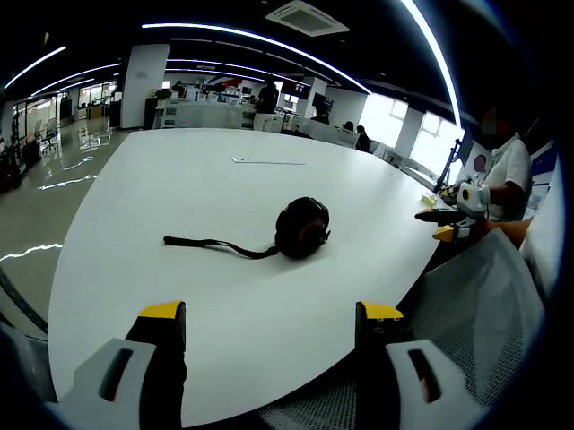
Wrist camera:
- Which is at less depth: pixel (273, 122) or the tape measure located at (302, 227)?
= tape measure located at (302, 227)
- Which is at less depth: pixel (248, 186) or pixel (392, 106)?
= pixel (248, 186)
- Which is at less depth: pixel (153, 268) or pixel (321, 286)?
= pixel (153, 268)
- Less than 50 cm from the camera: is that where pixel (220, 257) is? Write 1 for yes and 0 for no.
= 1
